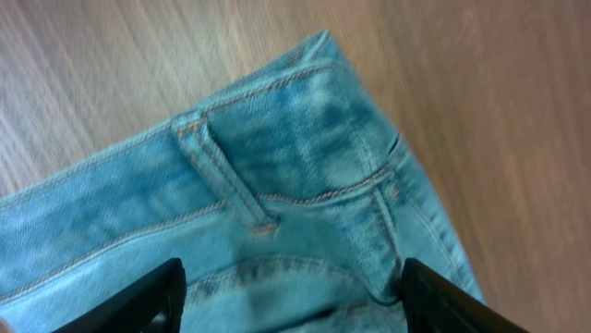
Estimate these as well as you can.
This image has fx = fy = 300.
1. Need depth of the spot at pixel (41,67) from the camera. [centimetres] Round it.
15 cm
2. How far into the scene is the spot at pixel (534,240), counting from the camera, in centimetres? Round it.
25 cm
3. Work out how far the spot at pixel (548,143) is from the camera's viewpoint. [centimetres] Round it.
25 cm
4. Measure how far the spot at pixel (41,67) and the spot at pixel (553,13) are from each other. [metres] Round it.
0.35 m
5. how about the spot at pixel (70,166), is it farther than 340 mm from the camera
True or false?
False
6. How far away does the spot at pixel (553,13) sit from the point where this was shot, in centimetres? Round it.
24 cm
